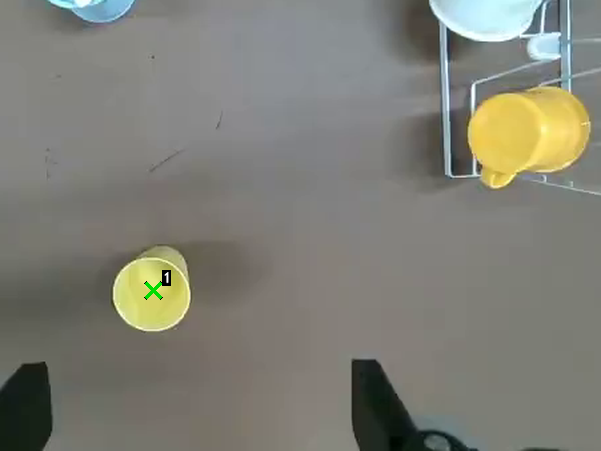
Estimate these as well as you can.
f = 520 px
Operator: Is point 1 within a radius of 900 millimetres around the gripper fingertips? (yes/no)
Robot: Yes
